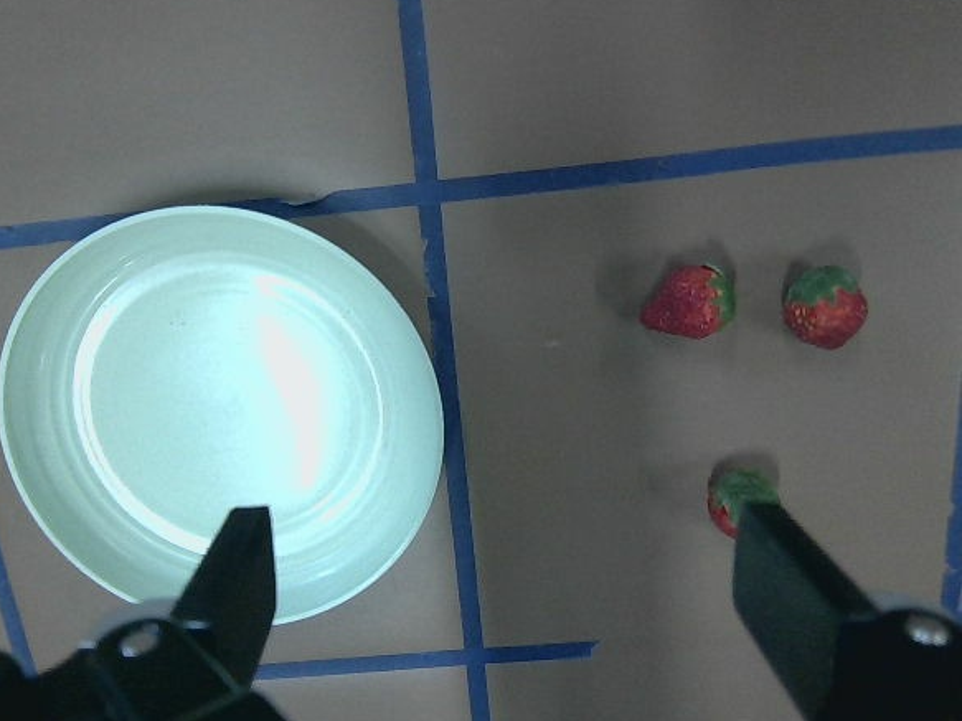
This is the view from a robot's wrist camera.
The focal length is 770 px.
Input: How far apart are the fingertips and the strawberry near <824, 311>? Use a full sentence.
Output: The distance from the fingertips to the strawberry near <824, 311> is 21.7cm.
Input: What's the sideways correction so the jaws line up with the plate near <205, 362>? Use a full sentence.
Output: The lateral move that lines the hand up with the plate is 12.5cm left.
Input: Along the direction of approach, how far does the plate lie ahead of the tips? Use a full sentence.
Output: The remaining forward travel before the fingers are even with the plate is 19.0cm.
